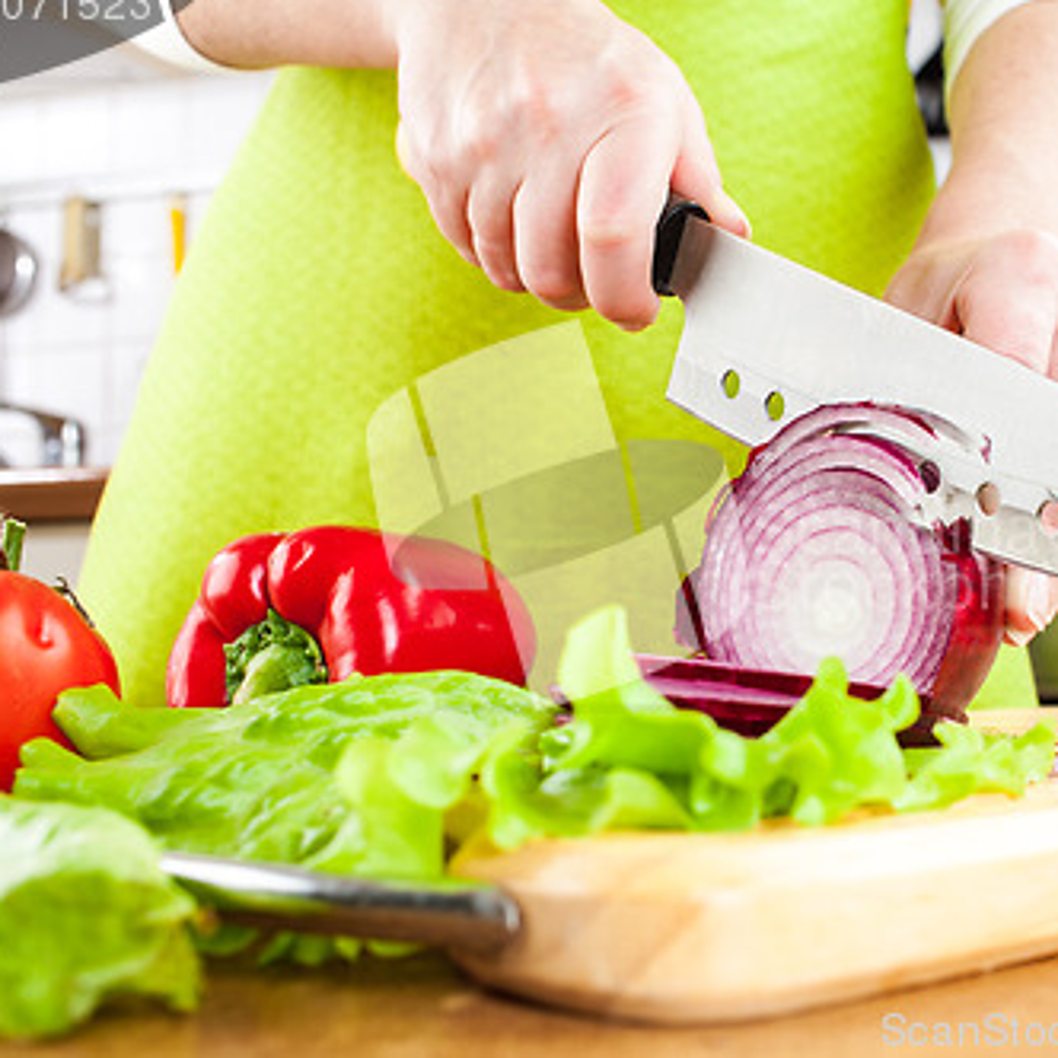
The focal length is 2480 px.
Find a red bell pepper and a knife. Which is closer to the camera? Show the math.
Red bell pepper: pixel (342, 616), depth ≈ 79.7 cm
Knife: pixel (916, 364), depth ≈ 70.9 cm
Compare the depths: 70.9 < 79.7
Closer: knife
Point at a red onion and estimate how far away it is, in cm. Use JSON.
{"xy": [846, 562], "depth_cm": 72.9}
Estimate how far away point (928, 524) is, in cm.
71.8
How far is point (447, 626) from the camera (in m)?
0.791
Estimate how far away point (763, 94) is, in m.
0.935
